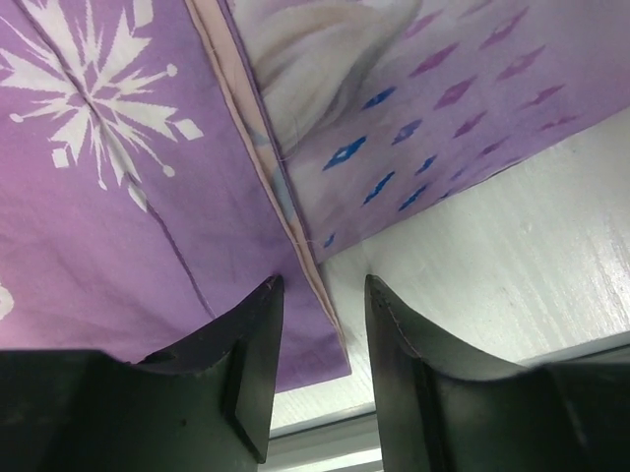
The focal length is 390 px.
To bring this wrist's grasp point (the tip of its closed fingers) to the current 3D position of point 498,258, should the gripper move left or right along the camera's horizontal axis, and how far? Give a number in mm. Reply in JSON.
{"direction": "right", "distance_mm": 60}

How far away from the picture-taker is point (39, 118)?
13.1 cm

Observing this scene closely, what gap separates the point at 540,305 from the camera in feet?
0.45

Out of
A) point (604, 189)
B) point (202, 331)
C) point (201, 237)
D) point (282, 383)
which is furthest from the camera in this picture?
point (282, 383)

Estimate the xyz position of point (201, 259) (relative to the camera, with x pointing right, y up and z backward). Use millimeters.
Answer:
(-47, -9, -152)

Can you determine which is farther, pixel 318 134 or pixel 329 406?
pixel 329 406

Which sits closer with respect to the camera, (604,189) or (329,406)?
(604,189)

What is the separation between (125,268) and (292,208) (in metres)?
0.08

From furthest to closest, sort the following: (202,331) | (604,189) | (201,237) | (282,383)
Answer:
(282,383)
(201,237)
(604,189)
(202,331)

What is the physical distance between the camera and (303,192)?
132mm

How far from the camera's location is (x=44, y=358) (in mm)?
34

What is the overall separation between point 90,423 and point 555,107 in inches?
4.84

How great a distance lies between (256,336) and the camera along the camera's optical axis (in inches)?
3.64

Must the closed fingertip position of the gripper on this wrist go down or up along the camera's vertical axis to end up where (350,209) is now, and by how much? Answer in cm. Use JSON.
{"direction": "up", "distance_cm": 2.8}

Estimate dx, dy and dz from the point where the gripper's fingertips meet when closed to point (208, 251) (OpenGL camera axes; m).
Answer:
(-0.044, 0.013, 0.000)

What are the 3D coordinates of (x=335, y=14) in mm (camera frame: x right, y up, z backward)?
(4, 61, -104)

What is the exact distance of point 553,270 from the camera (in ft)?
0.42

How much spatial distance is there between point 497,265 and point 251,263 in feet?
0.29

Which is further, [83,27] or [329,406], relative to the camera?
[329,406]

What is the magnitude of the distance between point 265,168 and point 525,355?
12.3 cm

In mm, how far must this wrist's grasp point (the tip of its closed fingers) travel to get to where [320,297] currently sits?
5

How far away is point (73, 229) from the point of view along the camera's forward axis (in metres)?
0.16

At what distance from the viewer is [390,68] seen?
10.8 cm

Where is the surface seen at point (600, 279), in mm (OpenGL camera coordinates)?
(95, -15, -128)

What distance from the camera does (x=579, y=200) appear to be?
0.381 feet

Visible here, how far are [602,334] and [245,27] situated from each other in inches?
6.33

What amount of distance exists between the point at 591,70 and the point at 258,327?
109mm
